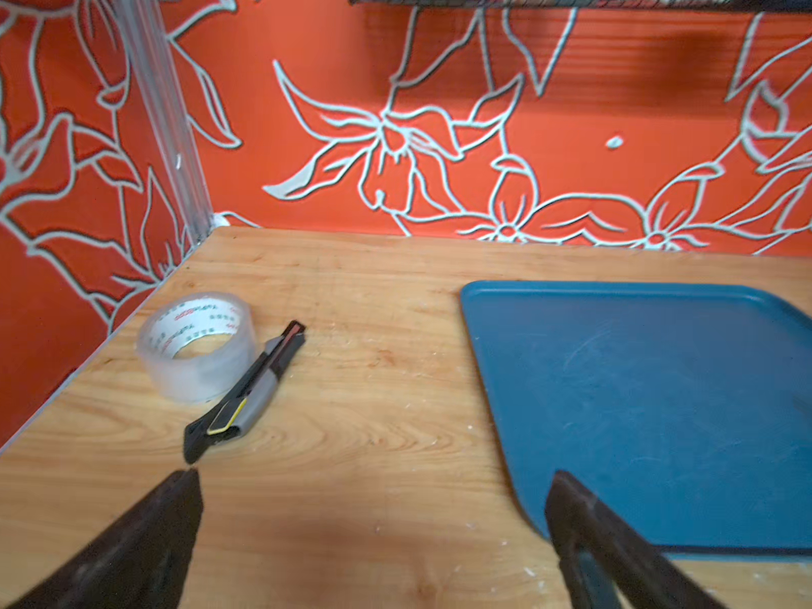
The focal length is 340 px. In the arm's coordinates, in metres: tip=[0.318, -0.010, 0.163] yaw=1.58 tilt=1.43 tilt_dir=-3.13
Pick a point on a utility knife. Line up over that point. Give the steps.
Utility knife: pixel (250, 389)
Spot straight below the gripper: below the image
Offset right in the image ≈ -0.102 m
Offset up in the image ≈ 0.141 m
Image right, in the arm's axes = (cos(yaw), sin(yaw)) = (cos(1.58), sin(1.58)) = (-0.009, 1.000)
Image up, in the arm's axes = (-sin(yaw), cos(yaw)) = (-1.000, -0.009)
Move = offset right × image right + offset up × image up = -0.102 × (-0.009, 1.000) + 0.141 × (-1.000, -0.009) = (-0.140, -0.103) m
Target = tip + move = (0.318, -0.010) + (-0.140, -0.103) = (0.178, -0.113) m
Length of the move = √((-0.140)² + (-0.103)²) = 0.174 m
Lined up to begin with (within 0.02 m)? 0.174 ≥ 0.02, so no
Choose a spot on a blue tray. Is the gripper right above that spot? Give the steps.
Blue tray: pixel (661, 412)
Spot straight below the gripper: below the image
Offset right in the image ≈ 0.240 m
Offset up in the image ≈ 0.132 m
Image right, in the arm's axes = (cos(yaw), sin(yaw)) = (cos(1.58), sin(1.58)) = (-0.009, 1.000)
Image up, in the arm's axes = (-sin(yaw), cos(yaw)) = (-1.000, -0.009)
Move = offset right × image right + offset up × image up = 0.240 × (-0.009, 1.000) + 0.132 × (-1.000, -0.009) = (-0.134, 0.239) m
Target = tip + move = (0.318, -0.010) + (-0.134, 0.239) = (0.184, 0.229) m
Length of the move = √((-0.134)² + 0.239²) = 0.274 m
Lined up (within 0.02 m)? 0.274 ≥ 0.02, so no
